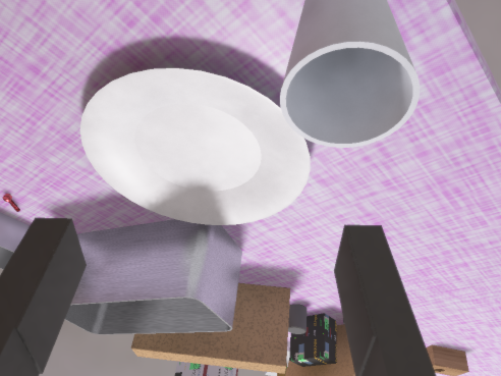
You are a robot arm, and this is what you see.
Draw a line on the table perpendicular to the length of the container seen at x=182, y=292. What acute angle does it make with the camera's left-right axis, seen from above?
~63 deg

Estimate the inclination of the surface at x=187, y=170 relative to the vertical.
~90 deg

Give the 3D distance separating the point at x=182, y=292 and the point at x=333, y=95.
~0.26 metres

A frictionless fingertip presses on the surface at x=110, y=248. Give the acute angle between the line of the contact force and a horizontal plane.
~0 deg

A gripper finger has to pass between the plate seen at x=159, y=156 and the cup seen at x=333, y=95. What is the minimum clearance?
~0.05 metres

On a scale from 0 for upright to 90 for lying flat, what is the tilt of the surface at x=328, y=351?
~0 deg

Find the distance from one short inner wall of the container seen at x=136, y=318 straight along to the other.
~0.21 metres

